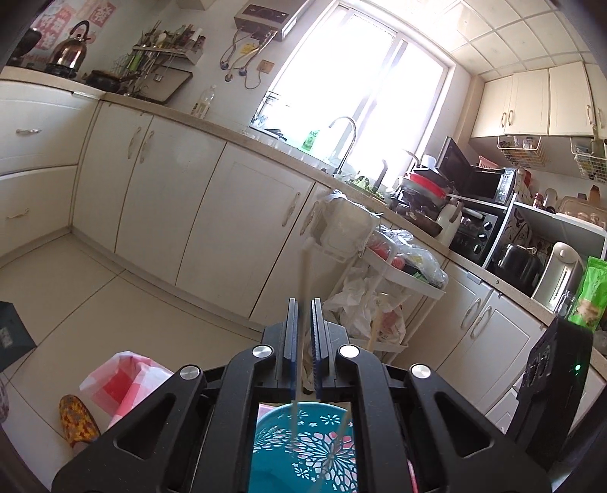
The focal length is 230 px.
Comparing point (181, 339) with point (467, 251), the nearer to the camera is point (181, 339).
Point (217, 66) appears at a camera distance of 108 cm.
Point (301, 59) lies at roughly 120 cm from the camera.
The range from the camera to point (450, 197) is 115 cm.
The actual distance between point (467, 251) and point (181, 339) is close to 144 cm.
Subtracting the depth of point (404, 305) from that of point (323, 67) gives 29 cm.
